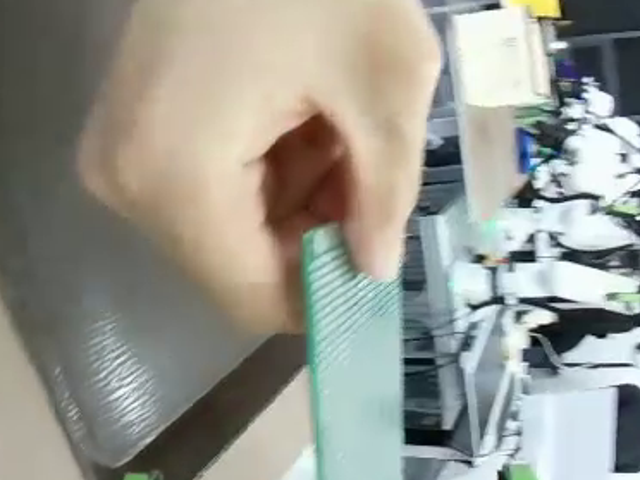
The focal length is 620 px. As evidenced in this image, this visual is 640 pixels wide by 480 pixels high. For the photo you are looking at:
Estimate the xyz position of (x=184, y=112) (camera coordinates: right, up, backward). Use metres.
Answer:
(-0.032, 0.031, -0.144)

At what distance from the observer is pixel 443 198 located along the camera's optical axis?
6.741 ft

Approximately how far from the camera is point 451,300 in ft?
6.135

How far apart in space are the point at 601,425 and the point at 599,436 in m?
0.050

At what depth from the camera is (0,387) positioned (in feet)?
1.297

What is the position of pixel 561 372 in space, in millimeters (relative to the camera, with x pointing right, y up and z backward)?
(1364, -732, -3264)

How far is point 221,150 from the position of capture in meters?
0.146

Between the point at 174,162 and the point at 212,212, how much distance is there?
0.015 m

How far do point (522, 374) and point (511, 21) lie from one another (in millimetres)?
1650

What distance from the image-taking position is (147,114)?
0.474 feet

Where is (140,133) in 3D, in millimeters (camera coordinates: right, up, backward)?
(-43, 26, -145)

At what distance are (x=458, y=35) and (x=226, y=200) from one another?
163.3cm

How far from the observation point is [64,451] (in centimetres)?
44.2

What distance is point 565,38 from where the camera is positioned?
4.838m

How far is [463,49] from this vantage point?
1643 millimetres

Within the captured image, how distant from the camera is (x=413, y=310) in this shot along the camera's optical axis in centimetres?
197.2

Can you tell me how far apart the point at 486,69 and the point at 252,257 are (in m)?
1.648
